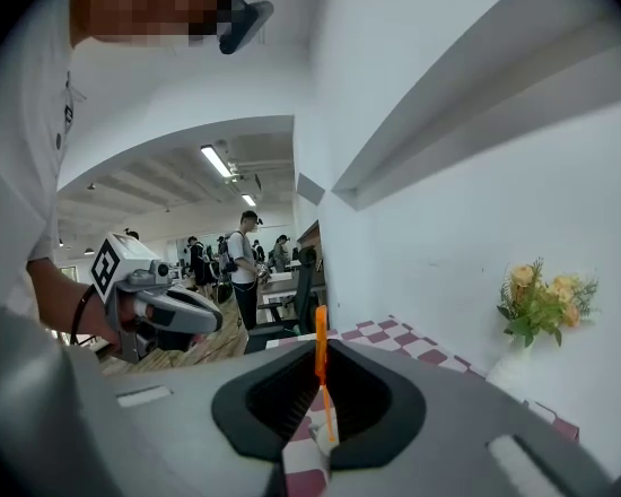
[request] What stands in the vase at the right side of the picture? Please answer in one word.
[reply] Flowers
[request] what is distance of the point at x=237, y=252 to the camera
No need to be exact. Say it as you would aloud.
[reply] One hundred ninety-two centimetres.
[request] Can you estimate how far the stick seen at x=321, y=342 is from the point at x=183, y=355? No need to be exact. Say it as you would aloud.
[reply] Two hundred seventy-four centimetres.
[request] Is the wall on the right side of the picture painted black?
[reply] No, the wall on the right side is white.
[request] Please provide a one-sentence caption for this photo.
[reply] A gripper holds a thin orange object above a checkered tablecloth, with people standing in a bright room beyond.
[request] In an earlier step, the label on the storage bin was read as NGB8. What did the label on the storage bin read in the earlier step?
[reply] It read NGB8.
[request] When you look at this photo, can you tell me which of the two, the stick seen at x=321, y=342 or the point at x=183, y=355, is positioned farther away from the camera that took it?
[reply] The point at x=183, y=355.
